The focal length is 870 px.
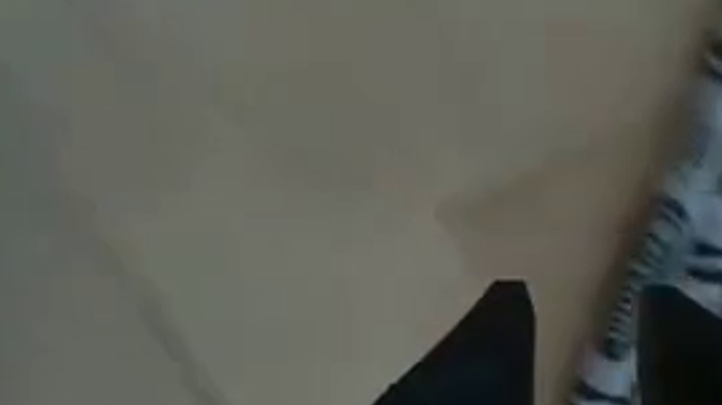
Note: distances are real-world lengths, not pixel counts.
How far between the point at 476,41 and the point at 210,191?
0.151 feet

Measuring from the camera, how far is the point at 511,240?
14.0cm

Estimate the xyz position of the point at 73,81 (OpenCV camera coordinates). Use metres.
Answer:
(-0.040, -0.017, 0.132)

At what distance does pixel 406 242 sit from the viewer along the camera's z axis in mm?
140

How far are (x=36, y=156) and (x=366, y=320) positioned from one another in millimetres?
55

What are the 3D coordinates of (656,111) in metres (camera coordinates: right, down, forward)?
(0.047, -0.014, 0.134)

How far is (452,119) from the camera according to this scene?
134 millimetres

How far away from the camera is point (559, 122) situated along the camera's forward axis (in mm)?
134

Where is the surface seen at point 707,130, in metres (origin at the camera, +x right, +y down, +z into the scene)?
(0.054, -0.011, 0.129)

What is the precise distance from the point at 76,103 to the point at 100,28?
1.2cm

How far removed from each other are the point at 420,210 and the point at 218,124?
0.033 meters

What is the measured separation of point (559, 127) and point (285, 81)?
4.2cm

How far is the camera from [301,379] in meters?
0.148

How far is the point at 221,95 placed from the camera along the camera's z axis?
133mm

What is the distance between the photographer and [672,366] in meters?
0.082

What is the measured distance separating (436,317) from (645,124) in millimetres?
46

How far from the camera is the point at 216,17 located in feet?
0.423

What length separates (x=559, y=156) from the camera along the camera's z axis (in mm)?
136
